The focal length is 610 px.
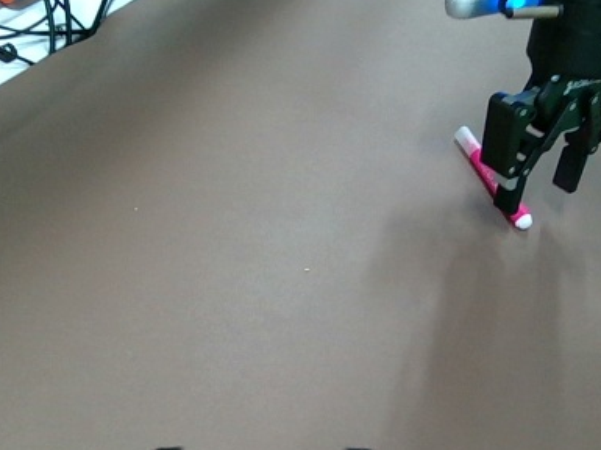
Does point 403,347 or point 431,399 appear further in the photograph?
point 403,347

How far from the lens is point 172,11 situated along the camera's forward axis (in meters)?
0.663

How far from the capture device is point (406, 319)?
41.8 cm

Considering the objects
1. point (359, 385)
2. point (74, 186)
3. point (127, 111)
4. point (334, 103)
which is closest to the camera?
point (359, 385)

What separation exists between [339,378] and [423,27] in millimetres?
536

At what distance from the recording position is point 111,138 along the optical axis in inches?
19.40

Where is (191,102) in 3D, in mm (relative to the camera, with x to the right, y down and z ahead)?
(-98, -110, 550)

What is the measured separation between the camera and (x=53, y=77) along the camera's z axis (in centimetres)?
53.9

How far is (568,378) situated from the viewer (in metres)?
0.411

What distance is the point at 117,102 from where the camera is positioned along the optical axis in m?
0.529

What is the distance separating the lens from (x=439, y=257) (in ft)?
1.546

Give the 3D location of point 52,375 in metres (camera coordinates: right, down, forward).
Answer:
(-0.138, 0.084, 0.333)

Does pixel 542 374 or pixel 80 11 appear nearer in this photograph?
pixel 542 374

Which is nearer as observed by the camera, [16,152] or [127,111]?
[16,152]

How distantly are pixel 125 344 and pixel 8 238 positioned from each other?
0.378ft

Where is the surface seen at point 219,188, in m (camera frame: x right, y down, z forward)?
(-0.063, -0.028, 0.476)

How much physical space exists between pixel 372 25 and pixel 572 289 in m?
0.408

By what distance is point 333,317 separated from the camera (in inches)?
15.97

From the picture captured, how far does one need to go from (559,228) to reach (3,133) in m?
0.467

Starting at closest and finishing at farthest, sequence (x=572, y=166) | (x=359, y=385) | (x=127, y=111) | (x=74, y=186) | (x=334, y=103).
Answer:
(x=359, y=385), (x=74, y=186), (x=572, y=166), (x=127, y=111), (x=334, y=103)

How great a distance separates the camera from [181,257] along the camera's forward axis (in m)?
0.417

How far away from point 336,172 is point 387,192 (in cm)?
4.7

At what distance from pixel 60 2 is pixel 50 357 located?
39.4cm
